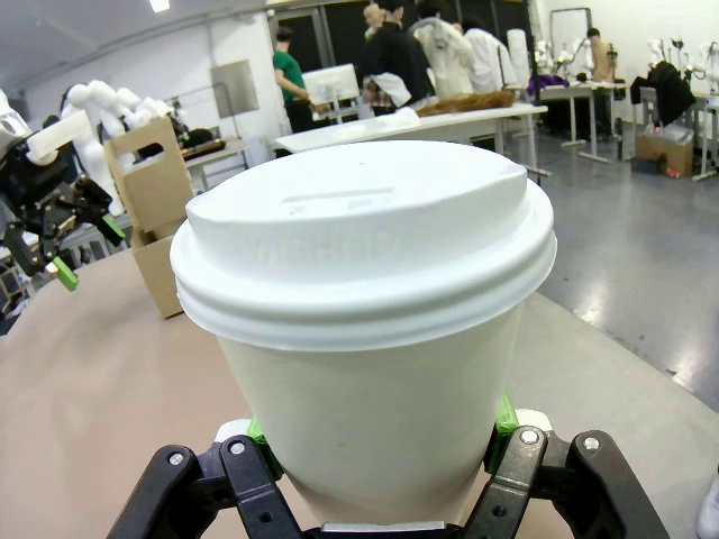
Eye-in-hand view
| point (255, 509) camera distance (cm) | 7.5 |
| distance between point (187, 387) and point (416, 398) (cm) | 31.8 |
| shallower of point (187, 387) and point (416, 398) | point (416, 398) |
